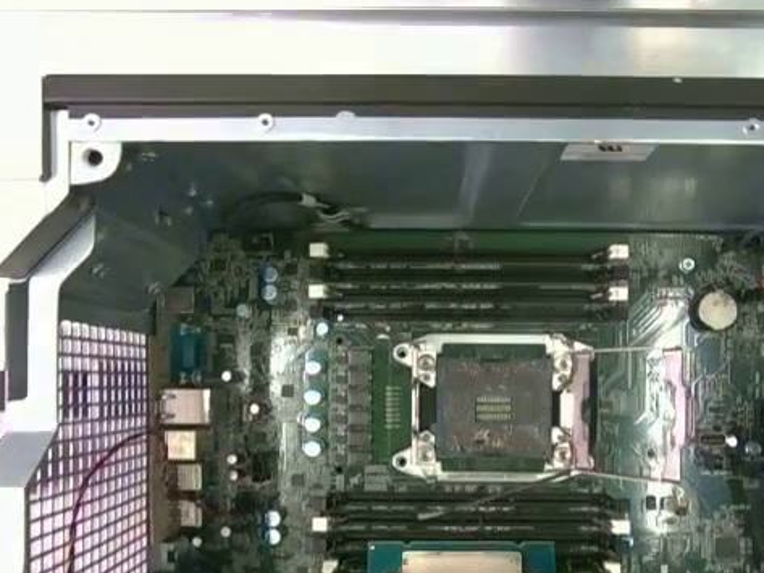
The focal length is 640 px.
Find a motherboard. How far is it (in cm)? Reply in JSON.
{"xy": [443, 388], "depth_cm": 32.8}
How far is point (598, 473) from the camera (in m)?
0.33
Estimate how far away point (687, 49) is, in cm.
35.3
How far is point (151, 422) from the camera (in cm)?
29.7
